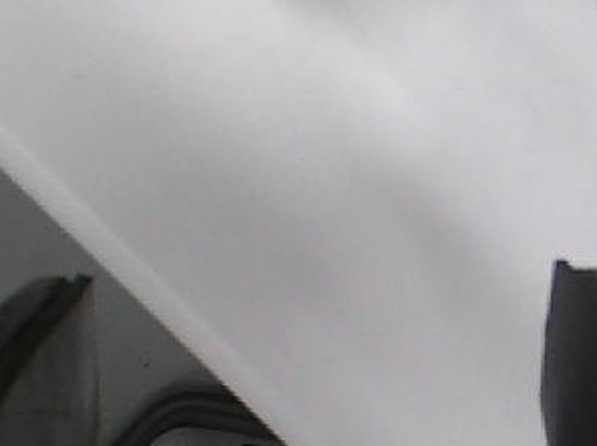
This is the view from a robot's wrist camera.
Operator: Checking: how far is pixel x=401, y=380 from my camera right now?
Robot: 0.227 metres.
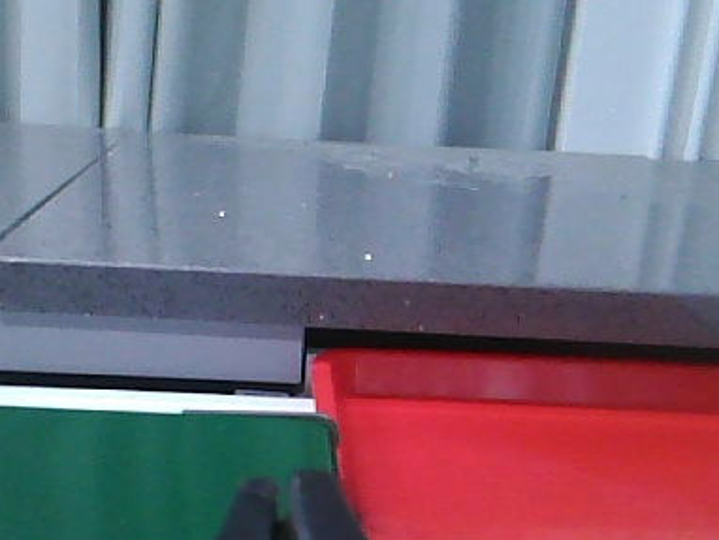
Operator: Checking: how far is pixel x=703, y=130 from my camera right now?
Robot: 1.246 metres.
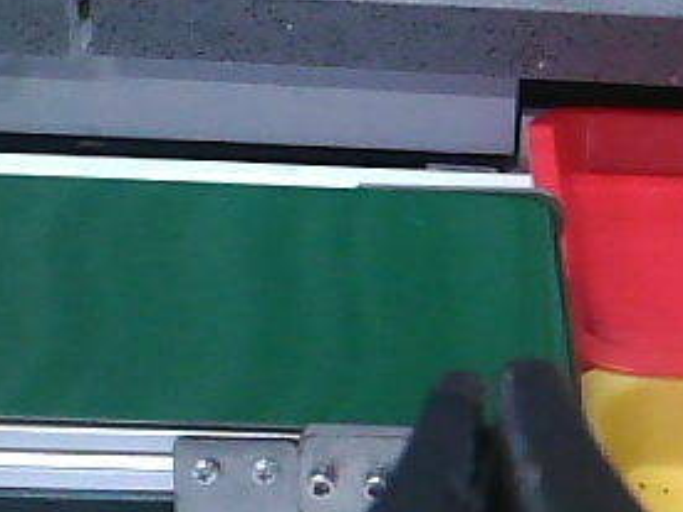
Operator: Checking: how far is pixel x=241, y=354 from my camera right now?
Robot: 0.367 metres.
